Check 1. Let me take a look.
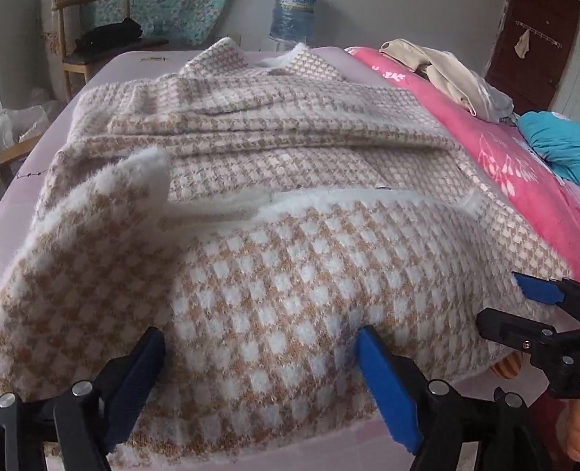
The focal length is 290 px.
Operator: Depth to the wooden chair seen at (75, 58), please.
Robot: The wooden chair seen at (75, 58) sits about 75.5 centimeters away.
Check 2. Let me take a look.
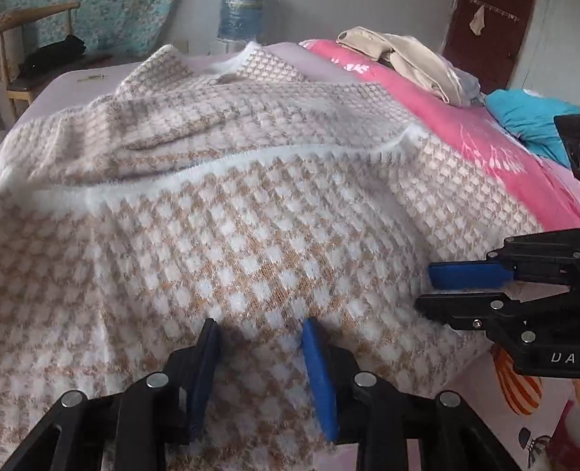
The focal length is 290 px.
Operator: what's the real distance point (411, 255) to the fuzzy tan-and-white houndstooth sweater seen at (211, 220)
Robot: Roughly 11.0 centimeters.
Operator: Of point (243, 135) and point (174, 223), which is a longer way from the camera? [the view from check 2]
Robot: Point (243, 135), I'd say.
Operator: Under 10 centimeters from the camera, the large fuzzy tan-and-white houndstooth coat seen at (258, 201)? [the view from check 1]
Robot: no
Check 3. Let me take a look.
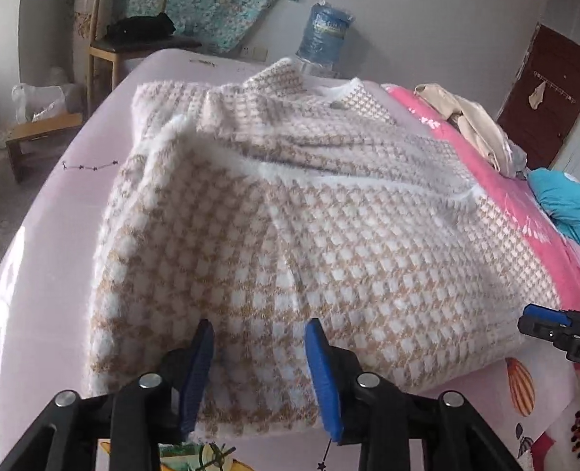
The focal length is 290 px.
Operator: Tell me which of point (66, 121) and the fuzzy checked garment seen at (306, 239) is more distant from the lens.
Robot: I'd go with point (66, 121).
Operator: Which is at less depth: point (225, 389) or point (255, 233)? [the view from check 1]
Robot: Going with point (225, 389).
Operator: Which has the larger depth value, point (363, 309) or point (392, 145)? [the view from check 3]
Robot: Probably point (392, 145).
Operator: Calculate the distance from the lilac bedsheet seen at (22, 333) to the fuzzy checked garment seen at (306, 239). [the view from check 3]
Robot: About 17.6 centimeters apart.
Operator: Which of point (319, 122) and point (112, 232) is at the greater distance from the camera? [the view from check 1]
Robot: It would be point (319, 122).
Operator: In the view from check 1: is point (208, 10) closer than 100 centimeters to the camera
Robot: no
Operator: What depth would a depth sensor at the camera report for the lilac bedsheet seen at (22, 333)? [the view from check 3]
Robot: The depth is 9.6 centimeters.
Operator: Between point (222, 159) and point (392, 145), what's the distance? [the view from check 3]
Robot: It comes to 18.6 centimeters.
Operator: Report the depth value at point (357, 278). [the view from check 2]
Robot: Maybe 13.2 centimeters.
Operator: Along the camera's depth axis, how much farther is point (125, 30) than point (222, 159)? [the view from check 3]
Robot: Something like 59.0 centimeters.
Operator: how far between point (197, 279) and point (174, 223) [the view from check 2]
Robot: Roughly 3.4 centimeters.
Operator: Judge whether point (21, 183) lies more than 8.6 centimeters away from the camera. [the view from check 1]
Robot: yes
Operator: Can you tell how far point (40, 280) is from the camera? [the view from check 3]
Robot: The camera is 11.8 centimeters from point (40, 280).
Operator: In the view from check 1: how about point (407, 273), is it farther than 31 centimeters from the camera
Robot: no
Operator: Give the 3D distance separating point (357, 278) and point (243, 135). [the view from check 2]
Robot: approx 12.8 centimeters
